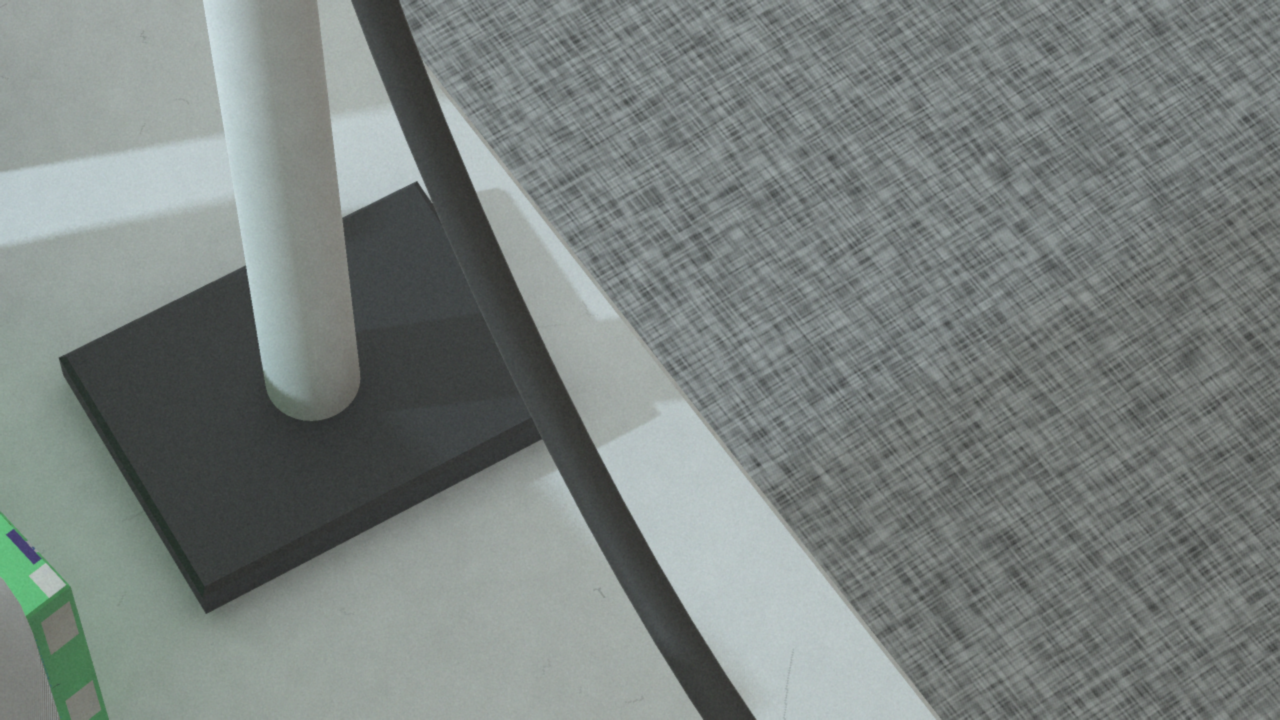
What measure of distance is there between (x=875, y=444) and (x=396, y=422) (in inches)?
35.69

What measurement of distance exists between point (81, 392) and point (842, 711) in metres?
0.248

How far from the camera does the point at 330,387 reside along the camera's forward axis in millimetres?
1062

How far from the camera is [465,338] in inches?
42.93

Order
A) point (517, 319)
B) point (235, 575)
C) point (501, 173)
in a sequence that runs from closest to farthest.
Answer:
point (517, 319), point (235, 575), point (501, 173)

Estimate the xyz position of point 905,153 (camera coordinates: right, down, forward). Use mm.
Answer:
(152, -118, 2052)

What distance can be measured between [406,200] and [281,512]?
114mm

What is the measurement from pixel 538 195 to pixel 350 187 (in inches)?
35.54

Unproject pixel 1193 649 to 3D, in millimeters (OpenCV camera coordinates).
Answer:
(293, 153, 1901)

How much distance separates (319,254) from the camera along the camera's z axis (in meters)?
0.998

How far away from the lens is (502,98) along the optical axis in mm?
2068

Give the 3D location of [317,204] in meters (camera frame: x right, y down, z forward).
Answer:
(-0.088, -0.042, 0.976)

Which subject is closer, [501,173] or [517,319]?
[517,319]

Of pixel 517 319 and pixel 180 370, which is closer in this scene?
pixel 517 319

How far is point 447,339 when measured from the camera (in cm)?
109.0

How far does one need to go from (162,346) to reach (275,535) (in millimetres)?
74

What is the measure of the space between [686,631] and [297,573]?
26.5 centimetres

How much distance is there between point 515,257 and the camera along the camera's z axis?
1.122 meters

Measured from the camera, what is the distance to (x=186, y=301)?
3.594 ft

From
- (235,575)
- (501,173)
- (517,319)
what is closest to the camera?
(517,319)

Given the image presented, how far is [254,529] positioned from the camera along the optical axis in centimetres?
105.8

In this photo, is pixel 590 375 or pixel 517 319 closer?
pixel 517 319

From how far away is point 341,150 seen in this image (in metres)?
1.141
